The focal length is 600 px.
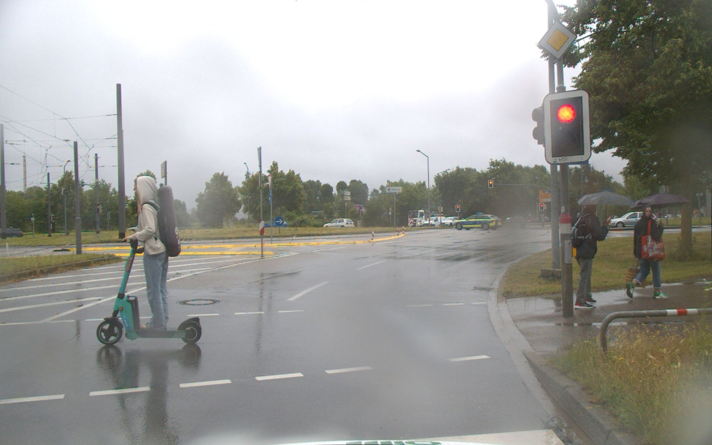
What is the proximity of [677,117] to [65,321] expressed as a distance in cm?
1477

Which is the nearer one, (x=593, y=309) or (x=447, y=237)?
(x=593, y=309)

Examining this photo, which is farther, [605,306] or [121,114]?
[121,114]

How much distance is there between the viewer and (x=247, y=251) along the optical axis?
22187mm

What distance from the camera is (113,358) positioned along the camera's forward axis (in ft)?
22.2

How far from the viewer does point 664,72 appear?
50.2 ft

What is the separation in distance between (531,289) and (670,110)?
6840 millimetres

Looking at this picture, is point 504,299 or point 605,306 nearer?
point 605,306

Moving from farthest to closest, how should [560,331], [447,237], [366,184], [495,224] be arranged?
[495,224] > [366,184] > [447,237] > [560,331]

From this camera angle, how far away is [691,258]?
17.8 meters

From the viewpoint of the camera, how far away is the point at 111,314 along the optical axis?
6.87m

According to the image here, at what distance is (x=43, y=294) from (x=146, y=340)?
219 inches

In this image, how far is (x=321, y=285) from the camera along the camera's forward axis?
1280 centimetres

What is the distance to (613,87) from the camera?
15756 mm

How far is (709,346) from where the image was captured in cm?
528

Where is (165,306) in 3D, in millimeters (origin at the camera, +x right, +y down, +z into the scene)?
(-2287, 977, 6970)

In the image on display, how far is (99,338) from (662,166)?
76.4ft

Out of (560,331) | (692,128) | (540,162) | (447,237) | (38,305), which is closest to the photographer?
(560,331)

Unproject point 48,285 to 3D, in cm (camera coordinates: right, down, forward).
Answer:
(-676, 137, 1289)

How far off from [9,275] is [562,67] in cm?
1226

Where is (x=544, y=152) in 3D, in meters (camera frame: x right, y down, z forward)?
(2.75, -0.94, 8.98)

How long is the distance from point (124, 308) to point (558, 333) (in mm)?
5338

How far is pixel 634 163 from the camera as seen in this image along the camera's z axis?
2489 cm
